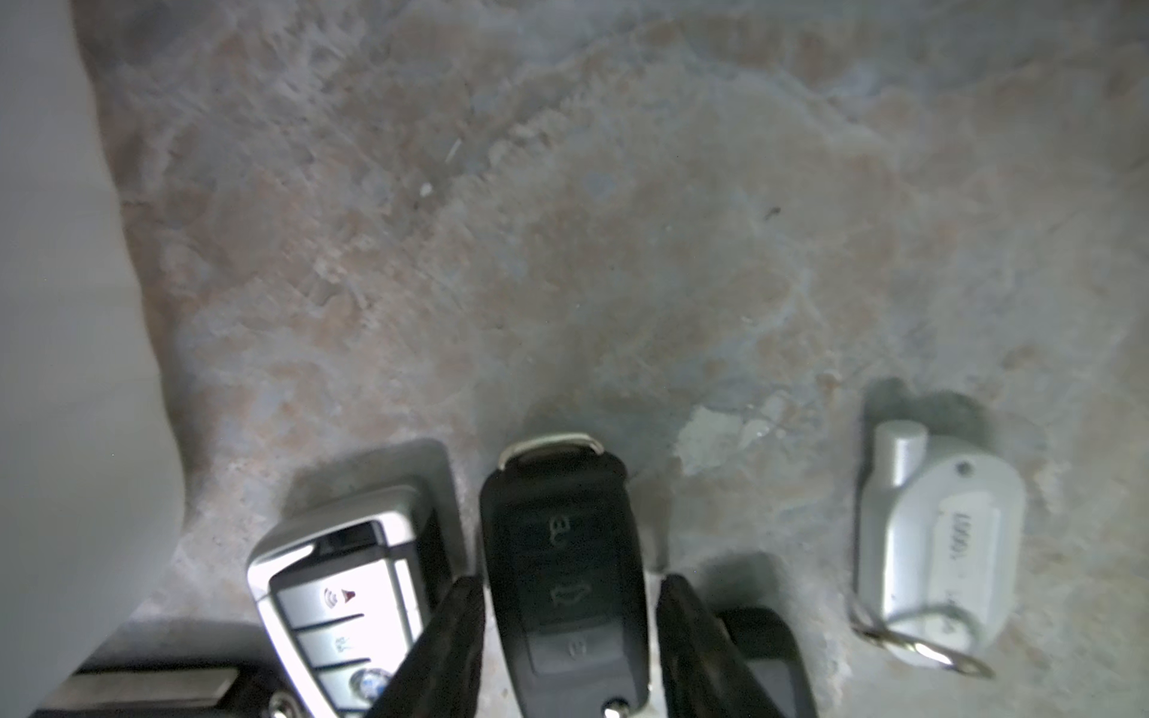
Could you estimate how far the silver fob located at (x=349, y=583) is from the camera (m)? approx. 0.09 m
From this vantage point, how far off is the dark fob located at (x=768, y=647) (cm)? approx. 9 cm
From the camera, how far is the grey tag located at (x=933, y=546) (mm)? approx. 86 mm
